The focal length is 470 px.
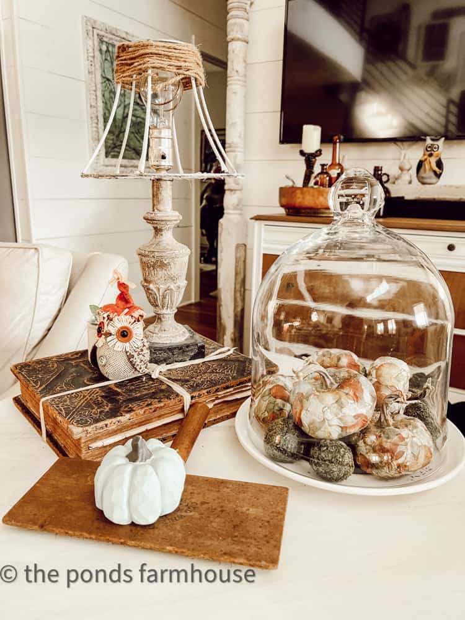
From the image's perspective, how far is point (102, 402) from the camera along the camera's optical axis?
70 cm

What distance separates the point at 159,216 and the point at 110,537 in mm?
565

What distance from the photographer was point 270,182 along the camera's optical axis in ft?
9.01

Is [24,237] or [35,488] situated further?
[24,237]

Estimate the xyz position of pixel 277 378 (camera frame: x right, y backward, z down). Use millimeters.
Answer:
(71, -730, 107)

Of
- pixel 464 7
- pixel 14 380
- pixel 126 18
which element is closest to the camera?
pixel 14 380

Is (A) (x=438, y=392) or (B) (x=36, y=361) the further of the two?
(B) (x=36, y=361)

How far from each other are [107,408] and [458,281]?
1.59 metres

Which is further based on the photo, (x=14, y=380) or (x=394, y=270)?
(x=14, y=380)

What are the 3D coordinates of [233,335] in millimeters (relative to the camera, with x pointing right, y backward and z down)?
(5, -2719, 147)

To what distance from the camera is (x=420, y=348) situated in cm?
73

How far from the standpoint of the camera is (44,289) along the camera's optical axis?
1.30 metres

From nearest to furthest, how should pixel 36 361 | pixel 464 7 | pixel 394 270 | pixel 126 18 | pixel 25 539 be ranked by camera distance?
pixel 25 539 < pixel 394 270 < pixel 36 361 < pixel 464 7 < pixel 126 18

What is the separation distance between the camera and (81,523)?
1.66 ft

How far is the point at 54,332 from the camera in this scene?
123 centimetres

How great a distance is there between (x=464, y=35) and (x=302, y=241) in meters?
1.90

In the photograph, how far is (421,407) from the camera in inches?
26.0

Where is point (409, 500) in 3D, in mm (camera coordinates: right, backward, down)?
(222, -585, 239)

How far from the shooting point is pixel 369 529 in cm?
54

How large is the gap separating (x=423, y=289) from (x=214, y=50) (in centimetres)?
396

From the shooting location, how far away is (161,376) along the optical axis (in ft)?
2.64

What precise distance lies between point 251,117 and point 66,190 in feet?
3.94

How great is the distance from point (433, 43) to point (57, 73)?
6.56ft
